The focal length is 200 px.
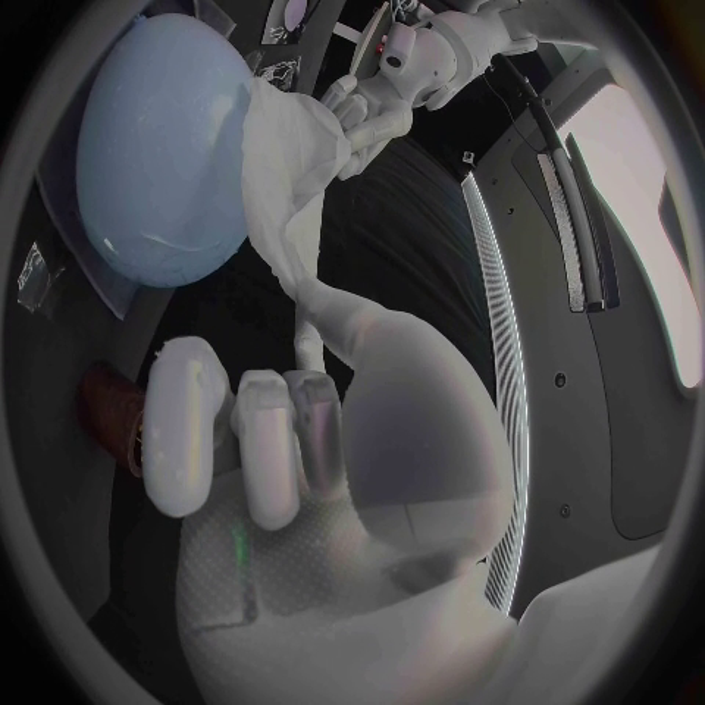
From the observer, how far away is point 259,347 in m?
0.636

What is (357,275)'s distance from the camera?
0.945m

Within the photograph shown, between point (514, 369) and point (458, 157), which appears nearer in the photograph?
point (514, 369)

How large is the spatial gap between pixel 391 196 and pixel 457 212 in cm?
103.5

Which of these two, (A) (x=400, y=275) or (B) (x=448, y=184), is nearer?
(A) (x=400, y=275)

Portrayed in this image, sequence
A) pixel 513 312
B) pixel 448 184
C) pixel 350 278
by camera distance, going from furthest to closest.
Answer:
pixel 448 184, pixel 513 312, pixel 350 278

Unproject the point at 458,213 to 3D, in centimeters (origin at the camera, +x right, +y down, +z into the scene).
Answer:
(119.2, -117.8, 171.2)

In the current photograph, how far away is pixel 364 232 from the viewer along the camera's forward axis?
1.023 meters

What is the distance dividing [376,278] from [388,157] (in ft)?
3.549

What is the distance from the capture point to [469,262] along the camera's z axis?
5.035ft

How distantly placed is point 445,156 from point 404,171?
1371mm

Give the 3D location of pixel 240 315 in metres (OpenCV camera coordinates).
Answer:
(-0.369, -0.102, 0.622)

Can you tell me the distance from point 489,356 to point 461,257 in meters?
0.715

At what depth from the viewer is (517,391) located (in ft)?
3.705

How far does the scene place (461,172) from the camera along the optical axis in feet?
6.961

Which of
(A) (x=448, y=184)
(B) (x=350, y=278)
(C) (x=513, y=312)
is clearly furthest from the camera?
(A) (x=448, y=184)

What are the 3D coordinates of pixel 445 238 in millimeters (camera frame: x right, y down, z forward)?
(822, -754, 1424)

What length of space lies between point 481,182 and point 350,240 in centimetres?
243.0

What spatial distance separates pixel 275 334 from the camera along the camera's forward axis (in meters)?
0.663

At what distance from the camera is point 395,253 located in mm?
1104

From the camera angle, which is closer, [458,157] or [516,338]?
[516,338]

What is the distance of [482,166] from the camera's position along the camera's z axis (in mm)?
1931

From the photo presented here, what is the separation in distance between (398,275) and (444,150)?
2.282 meters
